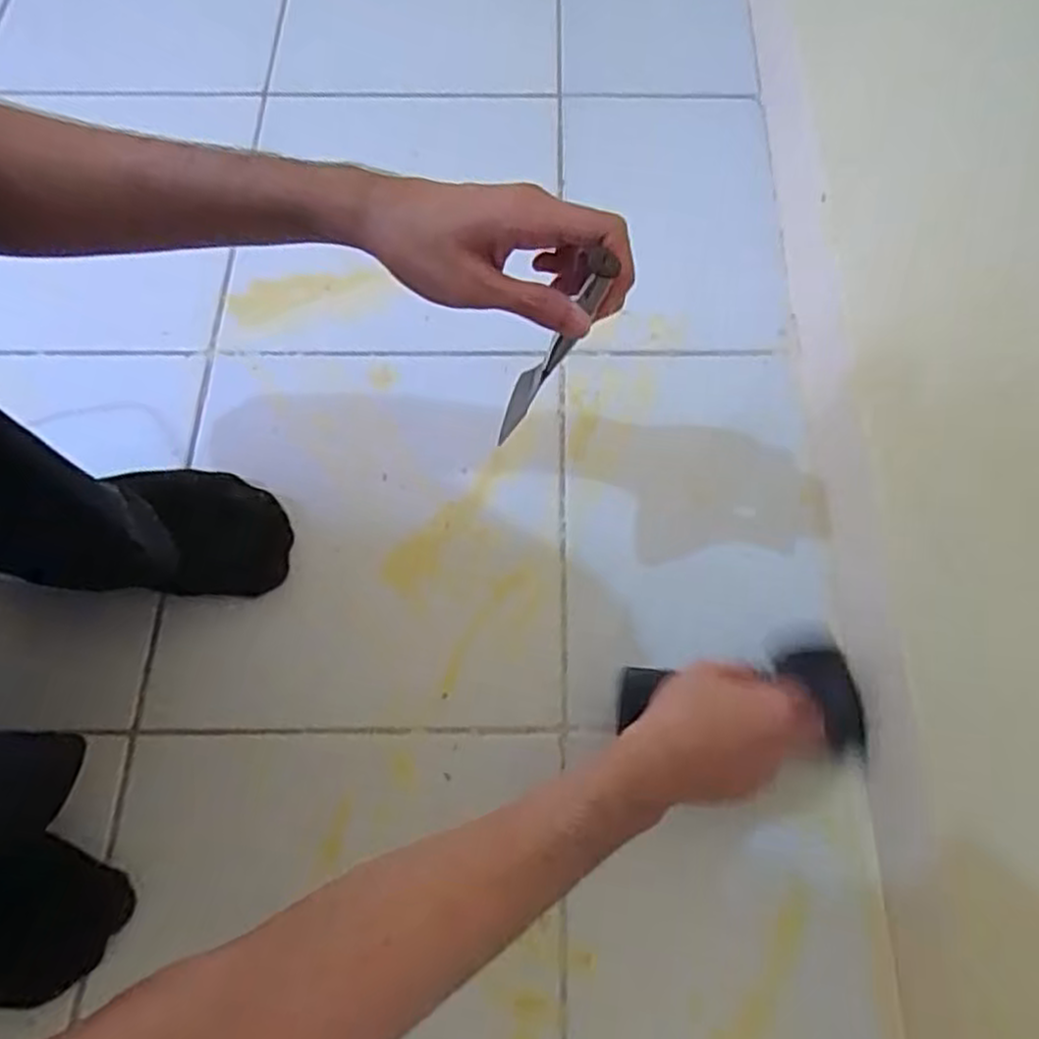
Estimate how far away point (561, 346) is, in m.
0.417
